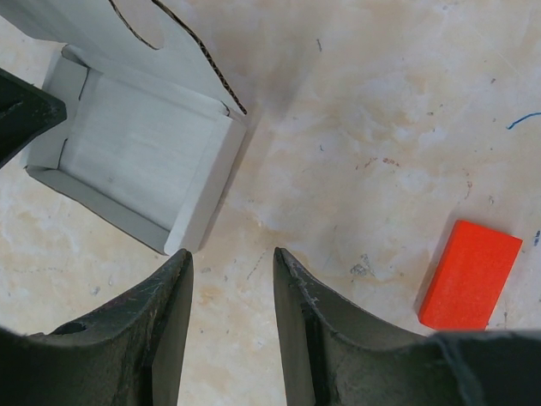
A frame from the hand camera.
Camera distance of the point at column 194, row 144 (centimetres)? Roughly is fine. Close to 22 centimetres.
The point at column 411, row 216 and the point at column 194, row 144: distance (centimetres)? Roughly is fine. Somewhere around 13 centimetres.
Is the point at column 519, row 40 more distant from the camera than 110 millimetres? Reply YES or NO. YES
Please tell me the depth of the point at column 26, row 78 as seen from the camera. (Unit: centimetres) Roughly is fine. Around 26 centimetres.
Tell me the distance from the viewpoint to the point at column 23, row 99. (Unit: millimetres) Roughly 195 millimetres from the viewpoint.
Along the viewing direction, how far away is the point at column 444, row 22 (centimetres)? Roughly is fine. 18 centimetres from the camera.
